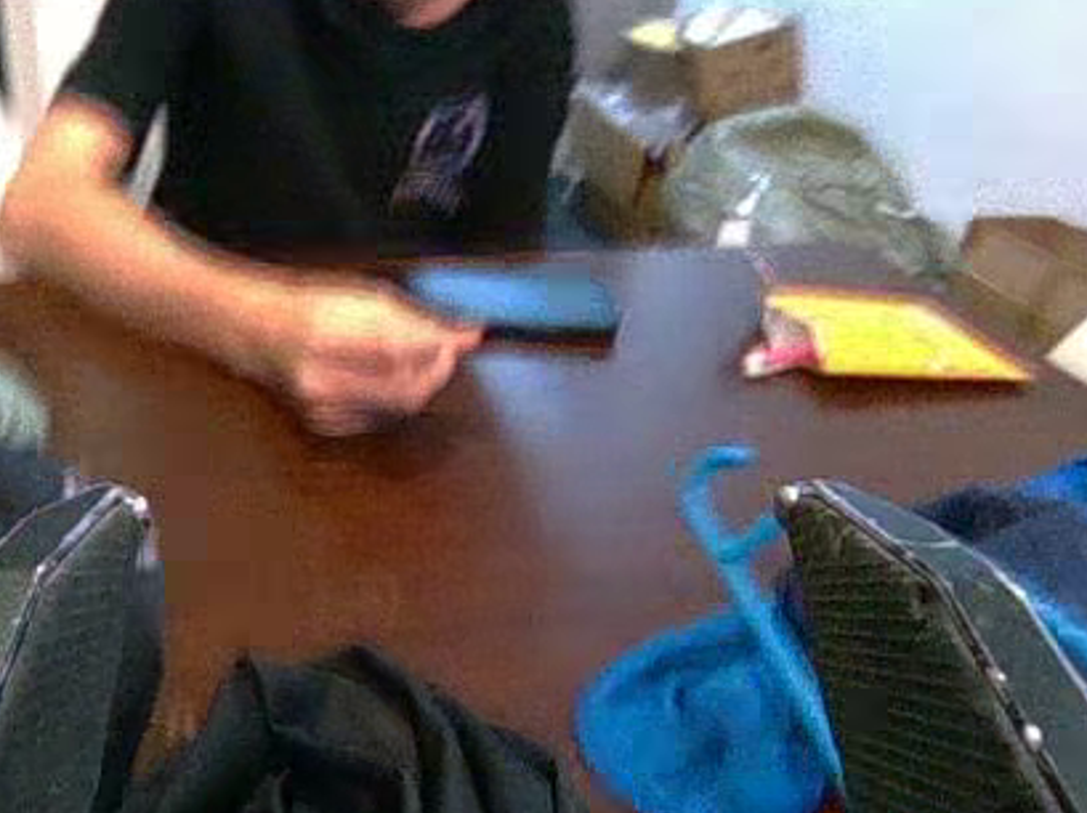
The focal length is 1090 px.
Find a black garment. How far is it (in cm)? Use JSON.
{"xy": [333, 126], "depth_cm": 83.1}
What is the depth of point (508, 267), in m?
0.836
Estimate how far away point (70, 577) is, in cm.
9.0
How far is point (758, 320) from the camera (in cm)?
77.3
